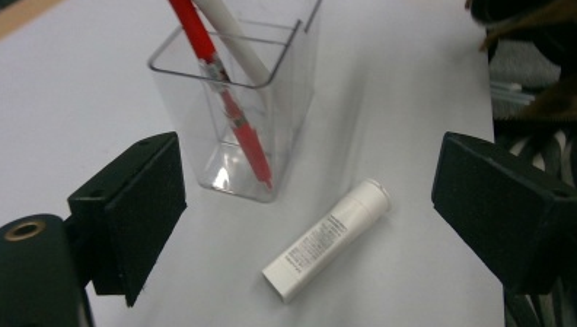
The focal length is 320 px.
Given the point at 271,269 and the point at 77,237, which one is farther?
the point at 271,269

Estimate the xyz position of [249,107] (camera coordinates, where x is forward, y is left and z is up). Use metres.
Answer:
(0.150, 0.018, 0.027)

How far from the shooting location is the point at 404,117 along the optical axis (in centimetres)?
26.9

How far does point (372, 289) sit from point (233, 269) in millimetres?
84

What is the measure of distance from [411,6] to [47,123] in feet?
1.32

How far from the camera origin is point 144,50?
332mm

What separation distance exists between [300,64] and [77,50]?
0.28 metres

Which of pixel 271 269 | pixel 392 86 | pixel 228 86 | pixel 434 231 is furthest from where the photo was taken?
pixel 392 86

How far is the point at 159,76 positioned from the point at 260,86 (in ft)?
0.16

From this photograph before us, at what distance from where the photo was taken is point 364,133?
0.26 m

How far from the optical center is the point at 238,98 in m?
0.15

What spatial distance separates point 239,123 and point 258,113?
0.046 feet

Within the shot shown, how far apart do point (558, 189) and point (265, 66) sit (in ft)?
0.53

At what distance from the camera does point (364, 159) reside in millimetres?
243

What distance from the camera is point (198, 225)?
0.699 feet

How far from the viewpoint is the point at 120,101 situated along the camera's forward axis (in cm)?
28.6

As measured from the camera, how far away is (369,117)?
270mm

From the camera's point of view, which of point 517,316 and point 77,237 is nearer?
point 77,237

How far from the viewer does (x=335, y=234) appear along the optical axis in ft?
0.60

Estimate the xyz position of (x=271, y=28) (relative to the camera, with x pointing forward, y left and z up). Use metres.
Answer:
(0.214, 0.011, 0.091)

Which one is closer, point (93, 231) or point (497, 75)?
point (93, 231)

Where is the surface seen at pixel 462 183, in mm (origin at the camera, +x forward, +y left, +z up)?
(88, -48, -5)

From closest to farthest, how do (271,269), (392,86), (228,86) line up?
(228,86) → (271,269) → (392,86)
